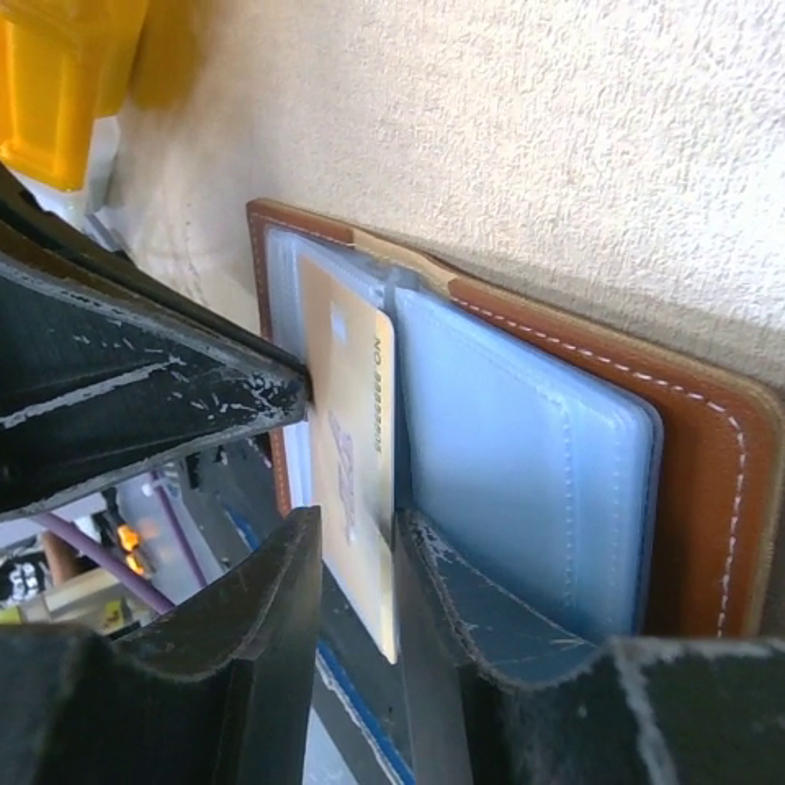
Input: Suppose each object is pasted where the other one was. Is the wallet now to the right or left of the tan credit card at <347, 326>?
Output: left
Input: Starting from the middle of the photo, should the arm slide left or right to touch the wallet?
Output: right
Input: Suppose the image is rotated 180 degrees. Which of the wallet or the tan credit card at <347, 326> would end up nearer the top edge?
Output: the wallet
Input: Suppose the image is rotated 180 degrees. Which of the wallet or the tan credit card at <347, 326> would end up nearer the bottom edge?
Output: the tan credit card
